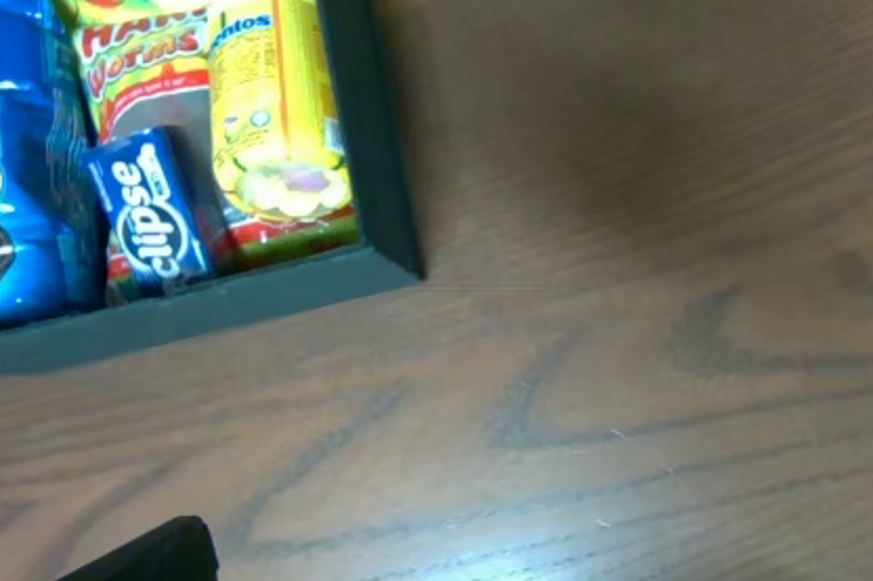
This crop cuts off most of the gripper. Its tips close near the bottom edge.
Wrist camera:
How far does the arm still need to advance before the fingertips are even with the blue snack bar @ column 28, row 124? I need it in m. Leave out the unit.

0.245

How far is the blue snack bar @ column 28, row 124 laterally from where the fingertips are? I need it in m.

left by 0.235

